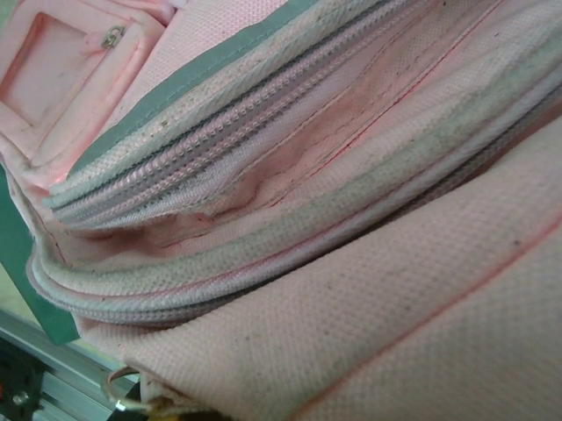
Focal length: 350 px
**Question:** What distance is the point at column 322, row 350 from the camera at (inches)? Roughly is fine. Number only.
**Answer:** 3

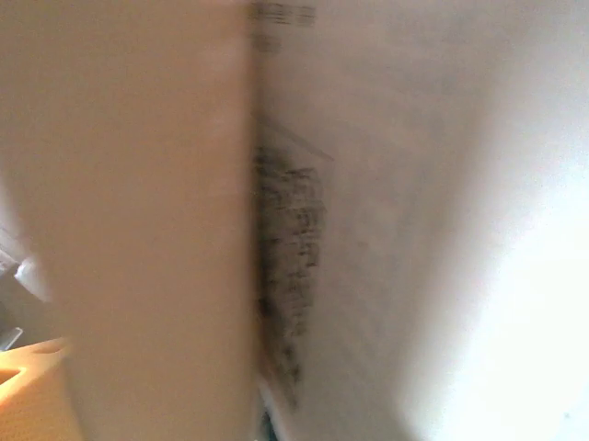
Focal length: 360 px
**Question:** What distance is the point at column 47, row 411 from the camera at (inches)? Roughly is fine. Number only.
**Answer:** 3

